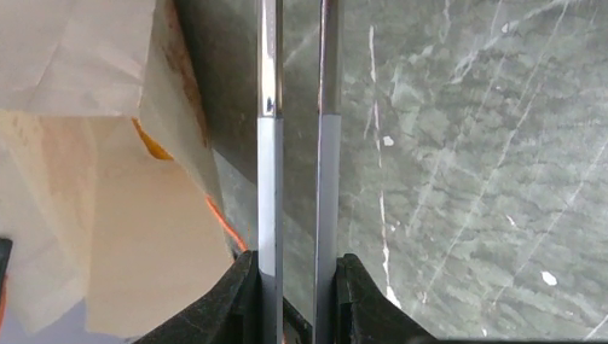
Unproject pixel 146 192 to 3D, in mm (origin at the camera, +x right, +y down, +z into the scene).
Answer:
(-144, 19, 489)

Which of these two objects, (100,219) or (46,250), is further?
(100,219)

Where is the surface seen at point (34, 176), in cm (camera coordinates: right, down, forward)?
(-17.6, 0.3, 34.9)

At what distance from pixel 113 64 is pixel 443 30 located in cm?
18.7

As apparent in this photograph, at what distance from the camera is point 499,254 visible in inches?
9.77

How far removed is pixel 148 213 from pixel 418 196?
0.269 metres

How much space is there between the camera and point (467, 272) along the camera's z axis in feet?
0.904

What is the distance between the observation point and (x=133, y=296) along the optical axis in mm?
397

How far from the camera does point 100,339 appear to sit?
0.862 metres

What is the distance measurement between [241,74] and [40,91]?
7.20 inches

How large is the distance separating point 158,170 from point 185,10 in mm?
153

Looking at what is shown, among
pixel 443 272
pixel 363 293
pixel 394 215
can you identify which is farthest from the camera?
pixel 394 215

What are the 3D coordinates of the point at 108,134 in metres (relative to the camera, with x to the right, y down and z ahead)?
(-0.199, -0.038, 0.544)

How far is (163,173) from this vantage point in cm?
51.1

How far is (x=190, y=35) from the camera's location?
50.6cm

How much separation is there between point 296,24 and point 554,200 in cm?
19.3

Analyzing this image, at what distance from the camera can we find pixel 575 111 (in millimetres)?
187

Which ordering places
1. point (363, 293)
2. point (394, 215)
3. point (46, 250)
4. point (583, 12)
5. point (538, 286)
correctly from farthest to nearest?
point (46, 250), point (394, 215), point (538, 286), point (583, 12), point (363, 293)

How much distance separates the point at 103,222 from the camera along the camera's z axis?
0.456 meters

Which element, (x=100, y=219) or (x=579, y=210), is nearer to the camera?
(x=579, y=210)

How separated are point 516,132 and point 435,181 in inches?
2.55

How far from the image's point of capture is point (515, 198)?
0.227 m

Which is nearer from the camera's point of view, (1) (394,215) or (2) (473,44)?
(2) (473,44)
